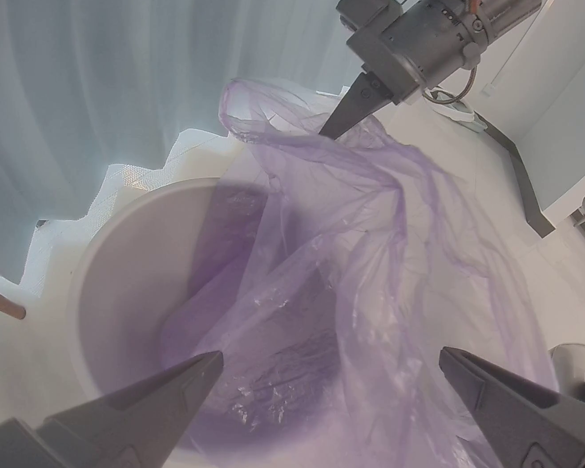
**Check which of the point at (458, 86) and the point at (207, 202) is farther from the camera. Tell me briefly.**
The point at (458, 86), by depth.

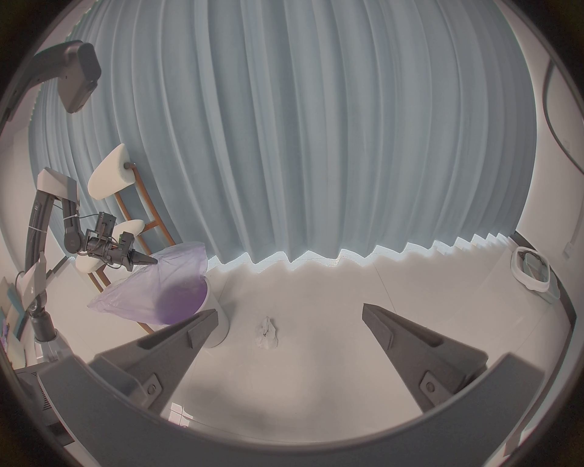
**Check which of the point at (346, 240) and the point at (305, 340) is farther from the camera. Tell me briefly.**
The point at (346, 240), by depth.

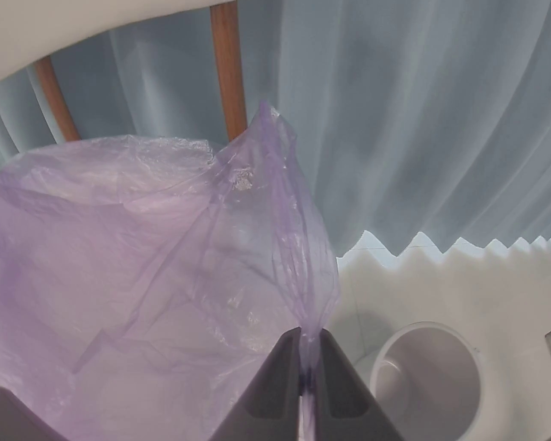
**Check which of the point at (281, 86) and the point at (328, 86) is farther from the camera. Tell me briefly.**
The point at (328, 86), by depth.

